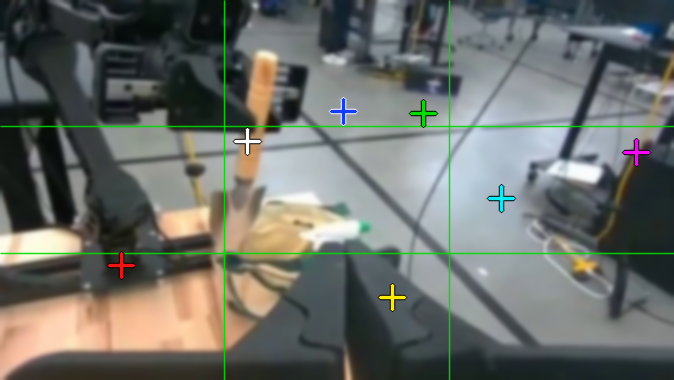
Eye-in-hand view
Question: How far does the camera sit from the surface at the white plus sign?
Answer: It's about 31 centimetres away.

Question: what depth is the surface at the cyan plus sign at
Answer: Its depth is about 286 centimetres.

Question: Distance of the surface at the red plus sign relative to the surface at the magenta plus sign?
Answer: About 231 centimetres apart.

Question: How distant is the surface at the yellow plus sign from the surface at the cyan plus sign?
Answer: Around 296 centimetres.

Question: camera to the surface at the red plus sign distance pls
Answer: Estimated at 66 centimetres.

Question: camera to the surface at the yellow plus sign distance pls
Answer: 8 centimetres, roughly.

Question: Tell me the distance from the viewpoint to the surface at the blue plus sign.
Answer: Looks like 391 centimetres.

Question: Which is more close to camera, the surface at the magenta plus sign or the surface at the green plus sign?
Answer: That's the surface at the magenta plus sign.

